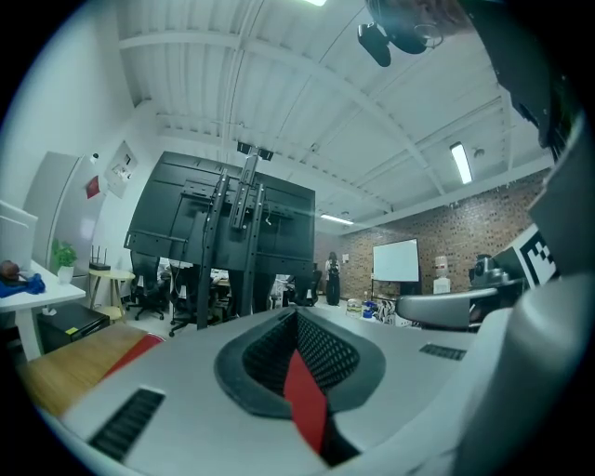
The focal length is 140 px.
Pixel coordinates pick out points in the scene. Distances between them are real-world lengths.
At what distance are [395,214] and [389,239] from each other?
822mm

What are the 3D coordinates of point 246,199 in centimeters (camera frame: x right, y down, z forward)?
(-29.6, -21.7, 79.1)

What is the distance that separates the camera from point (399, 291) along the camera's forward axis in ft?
9.546

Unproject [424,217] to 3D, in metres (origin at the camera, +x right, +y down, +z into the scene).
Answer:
(3.463, -0.515, 3.037)

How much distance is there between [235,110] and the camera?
151.8cm

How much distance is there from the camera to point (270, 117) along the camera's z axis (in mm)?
1681

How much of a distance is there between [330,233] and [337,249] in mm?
730

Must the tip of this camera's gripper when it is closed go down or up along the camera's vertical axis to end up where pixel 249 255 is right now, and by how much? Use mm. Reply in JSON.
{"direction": "down", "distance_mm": 45}

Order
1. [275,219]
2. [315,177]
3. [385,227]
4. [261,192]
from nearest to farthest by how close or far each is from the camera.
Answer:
[261,192] → [275,219] → [315,177] → [385,227]

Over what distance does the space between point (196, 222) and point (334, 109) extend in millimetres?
2119

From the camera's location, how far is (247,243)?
28.45 inches

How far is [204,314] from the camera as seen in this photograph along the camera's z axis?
21.58 inches

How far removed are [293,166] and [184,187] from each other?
2.266 metres

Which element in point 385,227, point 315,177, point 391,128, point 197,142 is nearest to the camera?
point 391,128

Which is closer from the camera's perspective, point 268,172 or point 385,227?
point 268,172

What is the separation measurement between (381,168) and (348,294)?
4.243m

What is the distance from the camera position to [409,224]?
3408 mm

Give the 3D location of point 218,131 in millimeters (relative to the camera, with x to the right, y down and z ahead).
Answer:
(-1309, -1758, 1861)

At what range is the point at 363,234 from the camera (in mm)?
4973

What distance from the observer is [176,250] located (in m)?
0.626

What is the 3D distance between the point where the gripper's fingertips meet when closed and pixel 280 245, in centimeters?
81.1

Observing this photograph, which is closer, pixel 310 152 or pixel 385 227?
pixel 310 152

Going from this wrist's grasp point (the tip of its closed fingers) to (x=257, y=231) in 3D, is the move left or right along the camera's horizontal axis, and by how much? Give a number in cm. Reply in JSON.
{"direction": "left", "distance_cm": 22.2}

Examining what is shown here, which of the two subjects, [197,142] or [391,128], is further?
[197,142]

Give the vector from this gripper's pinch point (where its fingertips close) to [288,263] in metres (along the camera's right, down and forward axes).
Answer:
(-0.062, 0.125, 0.786)

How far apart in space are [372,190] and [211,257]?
387.0cm

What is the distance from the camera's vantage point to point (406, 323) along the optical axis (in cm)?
201.3
